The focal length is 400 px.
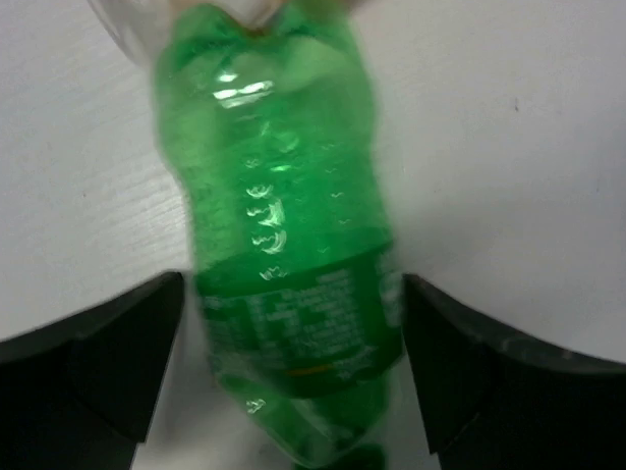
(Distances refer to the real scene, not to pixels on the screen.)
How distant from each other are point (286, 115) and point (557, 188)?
111mm

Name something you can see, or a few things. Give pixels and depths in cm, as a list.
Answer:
- green bottle (286, 242): 10.5 cm

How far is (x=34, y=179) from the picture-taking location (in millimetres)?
149

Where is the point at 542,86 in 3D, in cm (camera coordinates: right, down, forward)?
(8.7, -5.6, 15.2)

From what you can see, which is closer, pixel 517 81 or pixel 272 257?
pixel 272 257

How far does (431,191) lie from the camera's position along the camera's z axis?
0.499 ft

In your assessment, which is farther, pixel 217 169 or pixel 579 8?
pixel 579 8

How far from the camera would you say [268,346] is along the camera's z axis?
0.106 metres

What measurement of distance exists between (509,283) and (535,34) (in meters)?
0.095

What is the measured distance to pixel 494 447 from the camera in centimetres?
7.6

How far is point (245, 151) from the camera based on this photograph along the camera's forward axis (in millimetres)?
108

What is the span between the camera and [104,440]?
9.3 centimetres

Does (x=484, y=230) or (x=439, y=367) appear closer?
(x=439, y=367)

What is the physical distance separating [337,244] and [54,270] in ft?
0.376

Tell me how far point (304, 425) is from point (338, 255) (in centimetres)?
5.2

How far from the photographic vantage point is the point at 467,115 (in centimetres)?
15.2

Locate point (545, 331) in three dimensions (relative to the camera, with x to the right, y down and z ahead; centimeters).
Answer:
(8.9, 3.7, 15.4)

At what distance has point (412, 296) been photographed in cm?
13.1
